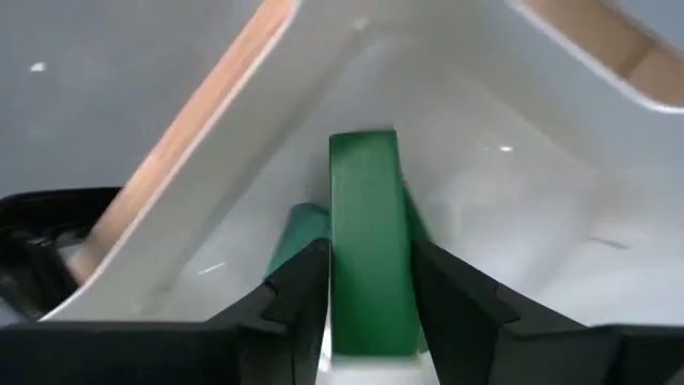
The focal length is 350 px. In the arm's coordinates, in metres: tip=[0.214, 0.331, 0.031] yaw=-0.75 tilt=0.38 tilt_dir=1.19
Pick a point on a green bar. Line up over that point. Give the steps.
Green bar: at (369, 235)
Where the gripper would land: (376, 255)
Gap right in the image: about -0.001 m
Gap up in the image: about 0.007 m
Image right, in the arm's axes = (cos(yaw), sin(yaw)) = (cos(-0.75), sin(-0.75)) = (0.732, -0.682)
Image up, in the arm's axes = (-sin(yaw), cos(yaw)) = (0.682, 0.732)
Move = gap right * image right + gap up * image up = -0.001 * (0.732, -0.682) + 0.007 * (0.682, 0.732) = (0.004, 0.006) m
Goal = tip + move = (0.214, 0.331) + (0.004, 0.006) = (0.218, 0.337) m
Distance to move = sqrt(0.004^2 + 0.006^2) = 0.007 m
Lined up before moving (within 0.02 m)? 0.007 < 0.02, so yes
